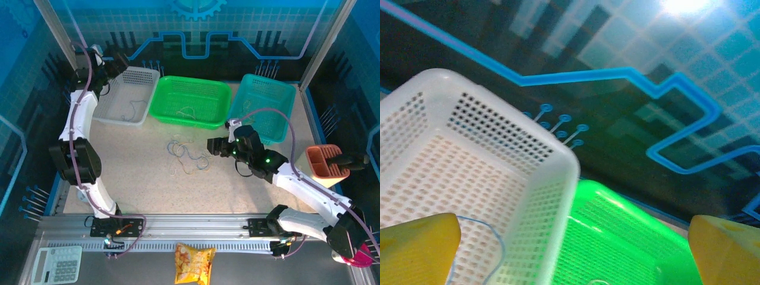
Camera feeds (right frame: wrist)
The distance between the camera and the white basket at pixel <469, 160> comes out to 38.1 centimeters.
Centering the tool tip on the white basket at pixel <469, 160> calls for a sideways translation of 17.2 centimeters left.
